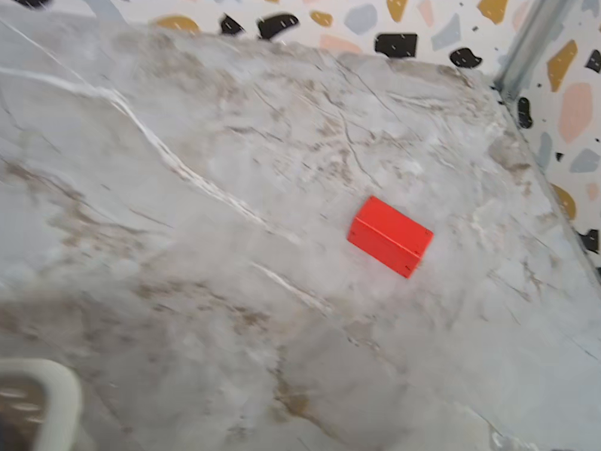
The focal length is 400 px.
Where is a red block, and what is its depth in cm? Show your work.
Location: (381, 232)
Edge pixels: (356, 216), (422, 257)
Apparent size = √((422 − 356)² + (257 − 216)²) = 78 px
Actual size ≈ 5.7 cm
Distance = focal length × actual size / apparent size = 400 × 5.7 / 78 = 29.2 cm
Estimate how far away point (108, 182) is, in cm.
30.2
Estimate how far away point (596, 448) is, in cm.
27.7
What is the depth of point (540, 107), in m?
0.53
